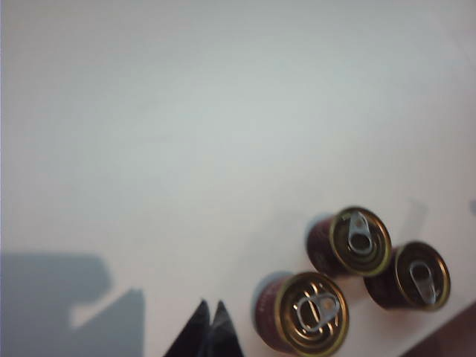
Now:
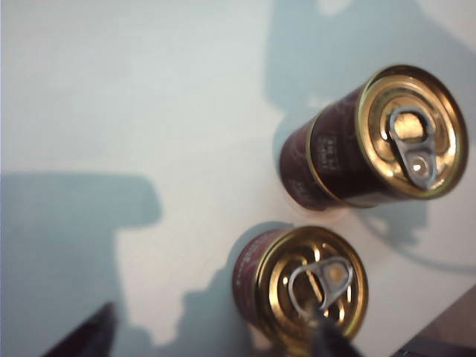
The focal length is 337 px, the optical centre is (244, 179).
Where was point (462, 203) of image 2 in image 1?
hidden
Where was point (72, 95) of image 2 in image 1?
[162, 177]
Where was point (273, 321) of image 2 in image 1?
[288, 332]
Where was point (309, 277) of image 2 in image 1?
[310, 305]
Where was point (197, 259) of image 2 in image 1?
[233, 292]
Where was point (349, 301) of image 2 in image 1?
[336, 325]
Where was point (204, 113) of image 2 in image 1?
[241, 194]
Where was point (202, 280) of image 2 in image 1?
[236, 308]
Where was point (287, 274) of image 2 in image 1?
[296, 302]
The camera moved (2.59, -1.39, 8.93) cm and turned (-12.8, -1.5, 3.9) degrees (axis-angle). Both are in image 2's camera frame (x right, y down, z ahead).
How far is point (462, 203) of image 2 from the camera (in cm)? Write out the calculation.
Match in image 1: hidden, so can't triangulate
Estimated depth ~ 22.7 cm
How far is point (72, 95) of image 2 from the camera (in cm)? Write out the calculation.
Match in image 1: (162, 177)
Lens distortion: small
Corrected for the turn = (162, 177) rotated by (12.8, 1.5, -3.9) degrees = (167, 106)
Disparity in x = 167 - 72 = 95 px
Pixels from centre = 167 - 244 = -77 px
Depth = (focal length * move right - pixels from centre * move ahead) / disparity = (337 * 2.59 - (-77) * 8.93) / 95 = (872.83 - (-687.61)) / 95 = 1560.44 / 95 = 16.4 cm
